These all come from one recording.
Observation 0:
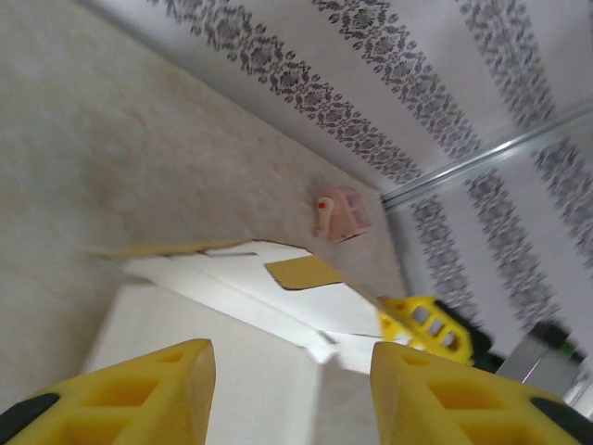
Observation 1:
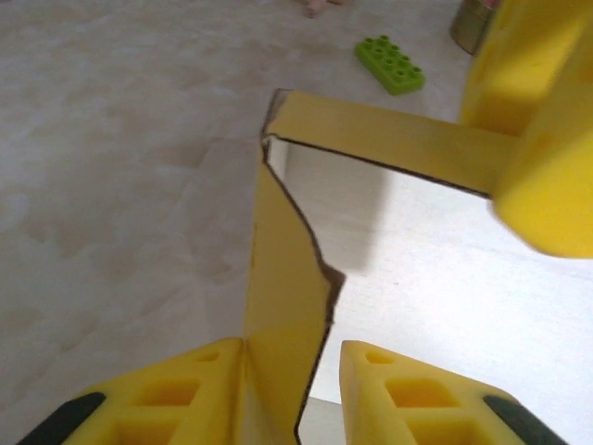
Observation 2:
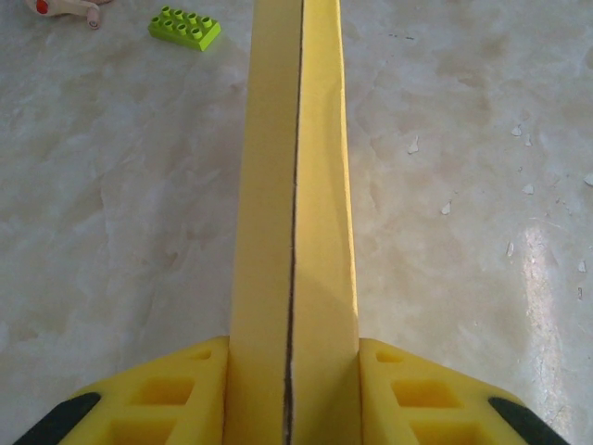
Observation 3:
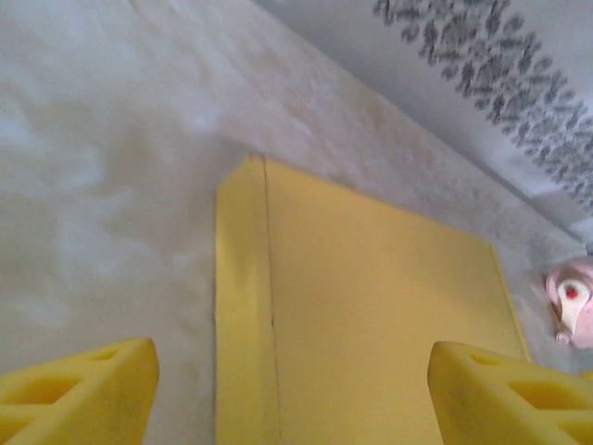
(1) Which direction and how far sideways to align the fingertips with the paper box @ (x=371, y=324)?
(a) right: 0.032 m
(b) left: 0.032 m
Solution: a
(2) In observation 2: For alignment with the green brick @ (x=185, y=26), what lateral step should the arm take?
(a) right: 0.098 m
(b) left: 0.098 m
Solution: b
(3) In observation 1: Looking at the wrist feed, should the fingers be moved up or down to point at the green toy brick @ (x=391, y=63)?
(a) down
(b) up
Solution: b
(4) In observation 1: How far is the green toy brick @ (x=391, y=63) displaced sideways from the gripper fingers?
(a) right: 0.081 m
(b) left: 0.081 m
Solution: a
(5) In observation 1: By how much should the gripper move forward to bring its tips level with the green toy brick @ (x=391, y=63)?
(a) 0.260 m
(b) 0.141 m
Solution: a
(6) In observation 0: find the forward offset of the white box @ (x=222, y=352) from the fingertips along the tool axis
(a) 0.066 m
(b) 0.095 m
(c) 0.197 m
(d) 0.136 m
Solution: c
